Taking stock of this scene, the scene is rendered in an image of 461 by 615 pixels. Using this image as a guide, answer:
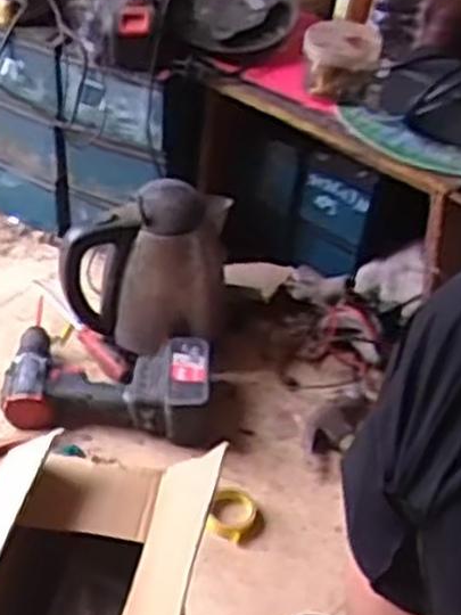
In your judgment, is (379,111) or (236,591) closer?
(236,591)

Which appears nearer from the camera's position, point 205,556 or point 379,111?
point 205,556

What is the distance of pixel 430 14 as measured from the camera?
3.778 ft

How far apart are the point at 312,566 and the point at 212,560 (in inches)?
4.22

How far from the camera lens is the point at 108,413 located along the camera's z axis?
3.400ft

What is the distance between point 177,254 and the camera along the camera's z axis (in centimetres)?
105.4

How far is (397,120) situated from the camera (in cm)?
102.8

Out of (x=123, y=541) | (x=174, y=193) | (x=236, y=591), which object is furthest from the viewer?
(x=174, y=193)

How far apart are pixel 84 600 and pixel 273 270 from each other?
25.78 inches

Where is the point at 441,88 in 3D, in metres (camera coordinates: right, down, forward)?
(0.223, -0.235, 1.014)

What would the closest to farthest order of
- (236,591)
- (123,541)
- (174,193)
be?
1. (123,541)
2. (236,591)
3. (174,193)

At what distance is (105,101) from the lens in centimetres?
114.5

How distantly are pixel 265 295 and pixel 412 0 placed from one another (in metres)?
0.398

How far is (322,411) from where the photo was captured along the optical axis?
1101 mm

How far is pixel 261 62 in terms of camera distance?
116.0cm

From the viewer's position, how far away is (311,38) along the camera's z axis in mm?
1071

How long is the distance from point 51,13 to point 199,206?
0.310 m

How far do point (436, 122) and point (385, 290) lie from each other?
10.65 inches

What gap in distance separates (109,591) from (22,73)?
0.777m

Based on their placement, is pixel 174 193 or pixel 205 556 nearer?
pixel 205 556

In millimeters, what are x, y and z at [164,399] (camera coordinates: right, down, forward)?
(-77, 106, 1023)

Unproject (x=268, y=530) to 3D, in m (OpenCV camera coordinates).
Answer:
(0.040, 0.245, 0.980)

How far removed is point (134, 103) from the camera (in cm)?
111.8
